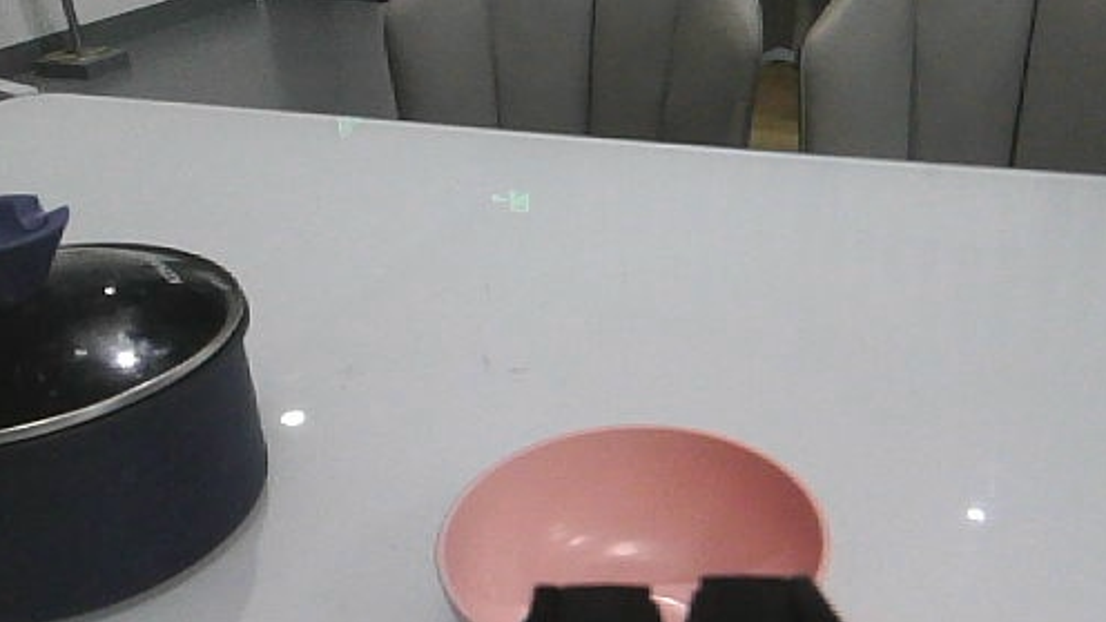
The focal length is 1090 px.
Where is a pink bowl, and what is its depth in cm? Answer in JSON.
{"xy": [647, 507], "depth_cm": 43.5}
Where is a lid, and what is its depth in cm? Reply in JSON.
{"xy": [123, 322], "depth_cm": 45.2}
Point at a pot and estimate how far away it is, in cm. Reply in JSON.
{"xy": [103, 440], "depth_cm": 40.2}
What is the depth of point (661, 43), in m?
1.374
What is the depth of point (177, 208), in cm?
81.6
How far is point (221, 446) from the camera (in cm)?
45.0
